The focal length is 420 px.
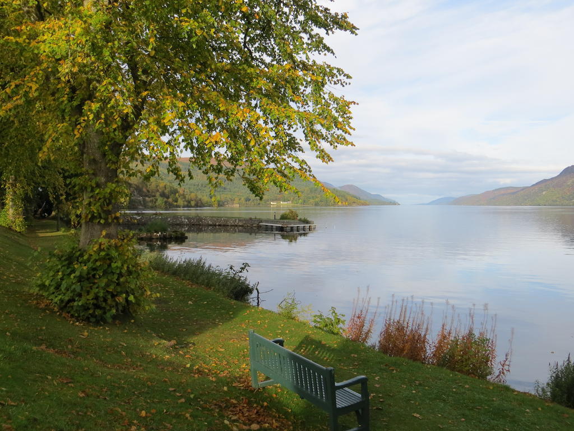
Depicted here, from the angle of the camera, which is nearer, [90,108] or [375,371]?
[90,108]

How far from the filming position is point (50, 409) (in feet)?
15.0

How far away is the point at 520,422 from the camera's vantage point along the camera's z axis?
7.45 m

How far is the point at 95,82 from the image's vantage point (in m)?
8.42

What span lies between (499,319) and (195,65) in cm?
1756

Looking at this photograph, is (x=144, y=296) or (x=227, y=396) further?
(x=144, y=296)

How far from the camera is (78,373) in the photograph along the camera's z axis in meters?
6.09

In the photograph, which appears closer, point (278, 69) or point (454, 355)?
point (278, 69)

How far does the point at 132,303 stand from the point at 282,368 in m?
5.52

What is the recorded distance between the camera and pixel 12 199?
31.8m

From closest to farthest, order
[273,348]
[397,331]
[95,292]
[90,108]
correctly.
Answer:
[273,348] → [90,108] → [95,292] → [397,331]

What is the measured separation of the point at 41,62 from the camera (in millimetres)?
9508

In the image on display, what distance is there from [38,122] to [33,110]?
1.58 ft

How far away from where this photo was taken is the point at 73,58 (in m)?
7.76

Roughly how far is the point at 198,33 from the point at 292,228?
216 feet

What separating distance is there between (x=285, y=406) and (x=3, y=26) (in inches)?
426

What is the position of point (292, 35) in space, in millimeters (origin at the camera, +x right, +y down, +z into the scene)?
(181, -5534, 12852)

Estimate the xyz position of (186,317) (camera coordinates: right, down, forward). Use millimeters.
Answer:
(-3043, 3094, 12656)

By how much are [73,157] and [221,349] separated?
587 centimetres

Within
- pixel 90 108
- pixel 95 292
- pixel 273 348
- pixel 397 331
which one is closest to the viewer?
pixel 273 348

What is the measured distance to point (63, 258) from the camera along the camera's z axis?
386 inches

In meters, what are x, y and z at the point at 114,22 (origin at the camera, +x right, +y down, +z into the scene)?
(-3.30, -3.67, 7.98)

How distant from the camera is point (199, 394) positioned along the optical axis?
6.61 meters
